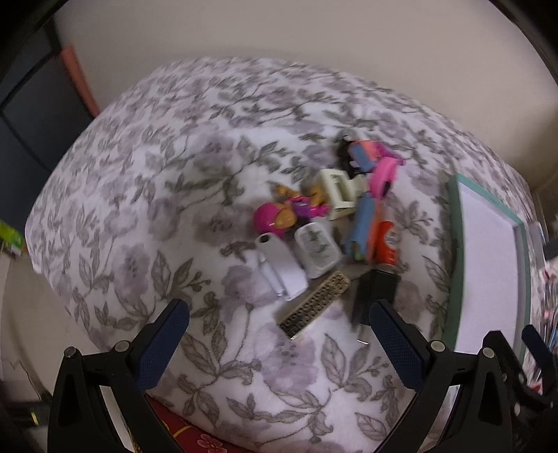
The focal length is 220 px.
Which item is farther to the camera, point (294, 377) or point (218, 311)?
point (218, 311)

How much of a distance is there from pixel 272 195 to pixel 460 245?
0.825 ft

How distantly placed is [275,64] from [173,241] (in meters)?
0.486

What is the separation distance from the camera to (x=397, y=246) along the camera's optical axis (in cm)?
22.8

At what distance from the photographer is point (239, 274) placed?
0.217 metres

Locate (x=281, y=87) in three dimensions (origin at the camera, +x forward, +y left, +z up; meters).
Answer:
(0.352, -0.007, 0.304)

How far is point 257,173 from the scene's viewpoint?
26.5cm

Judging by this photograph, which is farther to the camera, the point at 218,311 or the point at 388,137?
the point at 388,137

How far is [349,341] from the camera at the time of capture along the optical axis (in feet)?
0.624

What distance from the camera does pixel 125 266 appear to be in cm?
21.9

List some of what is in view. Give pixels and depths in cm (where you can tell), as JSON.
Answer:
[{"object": "perforated bar", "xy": [315, 303], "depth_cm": 19.4}, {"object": "clear oval box", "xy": [317, 249]}, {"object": "orange bottle", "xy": [385, 244], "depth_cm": 20.8}, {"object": "floral bedspread", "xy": [139, 194], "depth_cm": 25.8}, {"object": "white case", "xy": [281, 266], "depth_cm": 17.7}, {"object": "black box", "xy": [373, 290], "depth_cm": 17.1}]

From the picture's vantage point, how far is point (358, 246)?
0.194 metres

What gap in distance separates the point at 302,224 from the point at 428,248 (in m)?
0.170

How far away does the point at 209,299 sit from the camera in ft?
0.678

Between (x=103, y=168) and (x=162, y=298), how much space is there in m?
0.292

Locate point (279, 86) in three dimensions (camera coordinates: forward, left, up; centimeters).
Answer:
(35.4, -0.2, 30.9)

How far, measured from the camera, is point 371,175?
22.7 cm

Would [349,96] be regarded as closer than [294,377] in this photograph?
No
